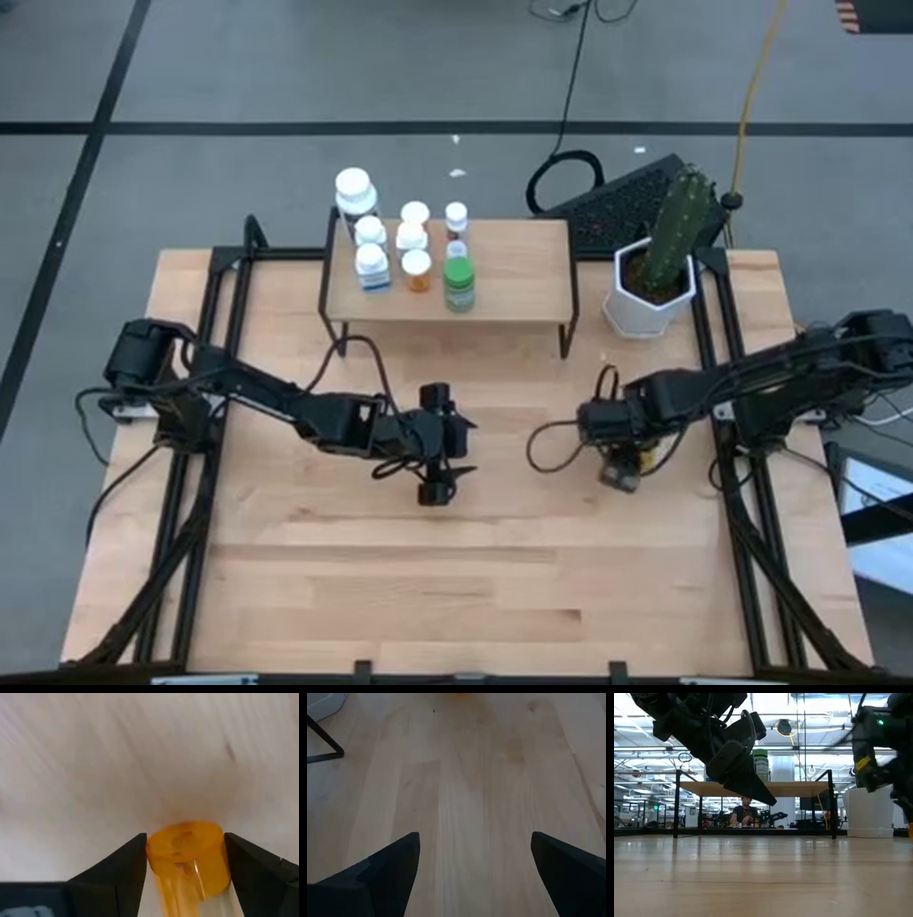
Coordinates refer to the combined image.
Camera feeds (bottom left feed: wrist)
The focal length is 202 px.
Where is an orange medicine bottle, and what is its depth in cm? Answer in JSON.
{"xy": [184, 856], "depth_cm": 8.7}
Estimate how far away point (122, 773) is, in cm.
10.3
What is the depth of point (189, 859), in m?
0.086
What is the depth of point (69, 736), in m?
0.096
